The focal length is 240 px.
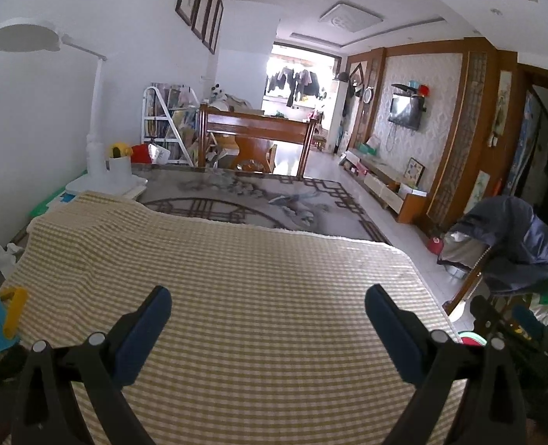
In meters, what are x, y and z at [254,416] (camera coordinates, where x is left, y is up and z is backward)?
(0.018, -0.197, -0.184)

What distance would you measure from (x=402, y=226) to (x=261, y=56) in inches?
121.56

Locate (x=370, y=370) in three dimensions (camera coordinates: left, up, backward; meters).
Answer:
(-0.124, -0.189, -0.245)

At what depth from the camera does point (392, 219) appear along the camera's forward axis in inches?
100.18

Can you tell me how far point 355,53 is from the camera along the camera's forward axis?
3977 millimetres

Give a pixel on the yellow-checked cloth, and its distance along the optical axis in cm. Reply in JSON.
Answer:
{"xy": [271, 287], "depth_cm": 35.6}

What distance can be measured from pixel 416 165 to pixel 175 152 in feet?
9.26

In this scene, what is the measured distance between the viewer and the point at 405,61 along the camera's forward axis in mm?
2636

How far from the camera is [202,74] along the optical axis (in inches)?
87.32

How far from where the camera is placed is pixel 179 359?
22.3cm

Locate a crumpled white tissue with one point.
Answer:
(5, 254)

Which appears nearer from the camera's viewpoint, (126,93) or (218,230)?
(218,230)

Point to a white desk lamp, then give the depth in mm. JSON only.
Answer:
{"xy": [96, 158], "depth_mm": 469}

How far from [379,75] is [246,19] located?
238.7cm

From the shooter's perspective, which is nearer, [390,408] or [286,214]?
[390,408]

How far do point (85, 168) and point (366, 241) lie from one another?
770 mm

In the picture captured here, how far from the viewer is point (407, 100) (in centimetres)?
268.2

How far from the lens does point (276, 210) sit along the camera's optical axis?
0.58m

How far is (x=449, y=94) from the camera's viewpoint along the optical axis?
193.1 centimetres

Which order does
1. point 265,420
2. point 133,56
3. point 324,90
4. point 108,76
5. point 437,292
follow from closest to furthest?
point 265,420 → point 108,76 → point 133,56 → point 437,292 → point 324,90
